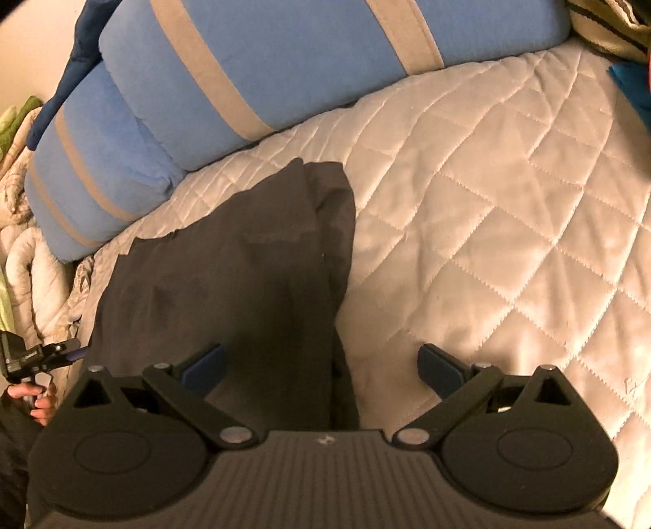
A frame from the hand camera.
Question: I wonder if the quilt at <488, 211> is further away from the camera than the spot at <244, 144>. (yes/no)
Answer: no

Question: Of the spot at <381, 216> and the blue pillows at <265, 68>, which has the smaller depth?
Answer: spot at <381, 216>

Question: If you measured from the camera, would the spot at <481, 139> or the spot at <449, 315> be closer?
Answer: spot at <449, 315>

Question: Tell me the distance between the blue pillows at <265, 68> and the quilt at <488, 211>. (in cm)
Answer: 26.8

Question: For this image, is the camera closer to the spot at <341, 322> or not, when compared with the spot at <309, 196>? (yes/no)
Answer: yes

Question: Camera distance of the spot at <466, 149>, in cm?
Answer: 18.0

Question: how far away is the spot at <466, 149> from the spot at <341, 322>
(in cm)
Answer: 14.5

